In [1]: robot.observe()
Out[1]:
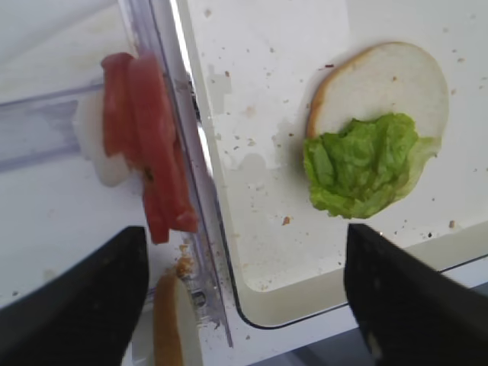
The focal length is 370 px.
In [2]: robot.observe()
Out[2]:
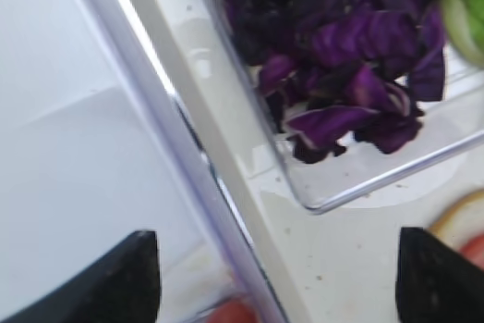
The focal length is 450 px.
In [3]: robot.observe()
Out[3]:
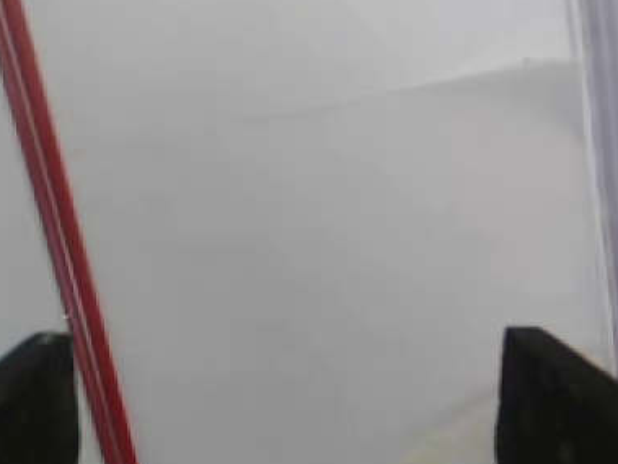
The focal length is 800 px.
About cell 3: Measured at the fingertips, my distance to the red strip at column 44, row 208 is 14.1 cm.
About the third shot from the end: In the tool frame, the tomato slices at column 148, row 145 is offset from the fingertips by 3.8 cm left, 2.4 cm up and 3.6 cm forward.
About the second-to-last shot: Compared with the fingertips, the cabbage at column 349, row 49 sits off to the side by 3.1 cm right.
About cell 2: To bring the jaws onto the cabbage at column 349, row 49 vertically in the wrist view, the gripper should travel 4.2 cm up.
